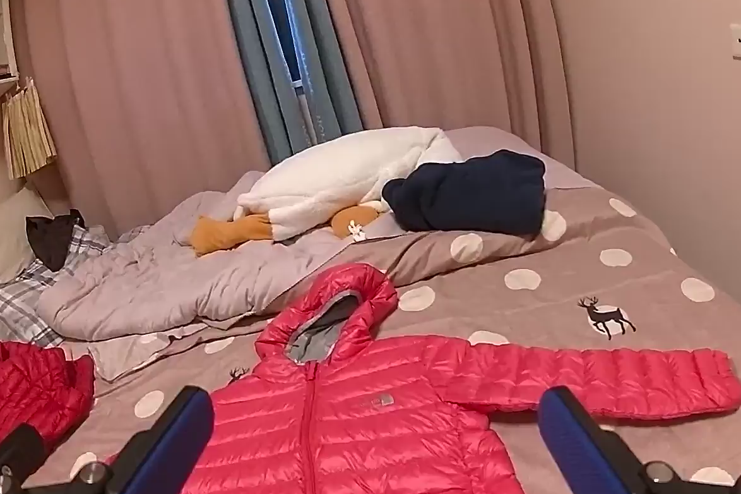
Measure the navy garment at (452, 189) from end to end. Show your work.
True size ≈ 32.6 cm
Opposite edges: (384, 186), (545, 194)
Size in pixels = √((545 - 384)² + (194 - 186)²) = 161 px
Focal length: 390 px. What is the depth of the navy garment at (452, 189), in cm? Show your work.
Depth = focal length · true size / size in pixels = 390 · 32.6 / 161 = 79.0 cm
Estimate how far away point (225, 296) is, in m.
0.755
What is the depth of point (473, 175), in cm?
75.2
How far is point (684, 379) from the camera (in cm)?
35.2
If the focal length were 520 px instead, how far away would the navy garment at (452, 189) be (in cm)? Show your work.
Depth = focal length · true size / size in pixels = 520 · 32.6 / 161 = 105.3 cm
